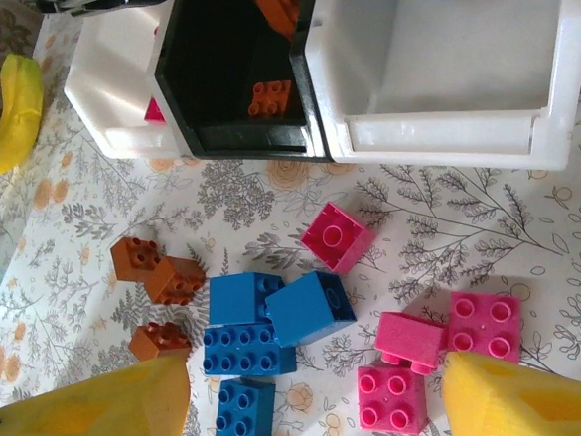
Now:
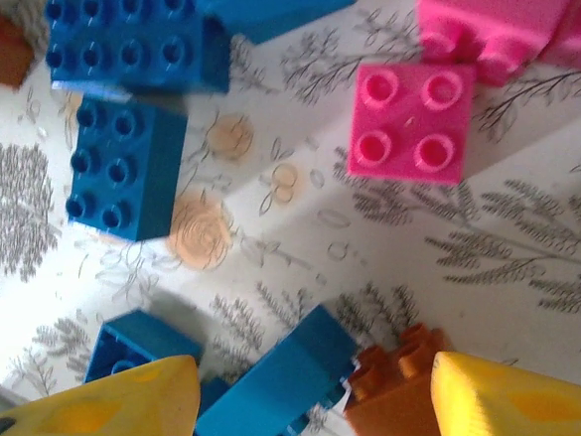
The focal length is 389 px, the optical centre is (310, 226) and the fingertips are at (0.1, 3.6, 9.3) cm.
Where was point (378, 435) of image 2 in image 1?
out of view
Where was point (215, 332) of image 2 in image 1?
out of view
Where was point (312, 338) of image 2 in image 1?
out of view
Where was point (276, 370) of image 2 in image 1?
out of view
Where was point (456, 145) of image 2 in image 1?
[410, 413]
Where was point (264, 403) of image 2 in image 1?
out of view
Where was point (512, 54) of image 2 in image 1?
[424, 370]
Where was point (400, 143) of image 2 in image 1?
[382, 413]
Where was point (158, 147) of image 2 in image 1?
[261, 410]
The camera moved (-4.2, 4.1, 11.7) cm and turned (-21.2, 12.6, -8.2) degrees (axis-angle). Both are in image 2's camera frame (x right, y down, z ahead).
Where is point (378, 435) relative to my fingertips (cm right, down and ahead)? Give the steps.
Match in image 1: out of view, so can't triangulate
Depth by eye ≈ 10.5 cm
Right of the camera = (x - centre x) · depth / focal length = (378 - 310) · 10.5 / 389 = 1.8 cm
Down from the camera = (y - centre y) · depth / focal length = (435 - 226) · 10.5 / 389 = 5.6 cm
From the fingertips = (right, down, depth) - fingertips = (1.8, 5.6, 10.5) - (0.1, 3.6, 9.3) = (1.7, 2.0, 1.2) cm
Between the fingers? no
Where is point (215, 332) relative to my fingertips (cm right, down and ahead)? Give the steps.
Match in image 1: out of view, so can't triangulate
Depth by eye ≈ 15.2 cm
Right of the camera = (x - centre x) · depth / focal length = (215 - 310) · 15.2 / 389 = -3.7 cm
Down from the camera = (y - centre y) · depth / focal length = (332 - 226) · 15.2 / 389 = 4.1 cm
From the fingertips = (right, down, depth) - fingertips = (-3.7, 4.1, 15.2) - (0.1, 3.6, 9.3) = (-3.8, 0.5, 5.9) cm
Between the fingers? no
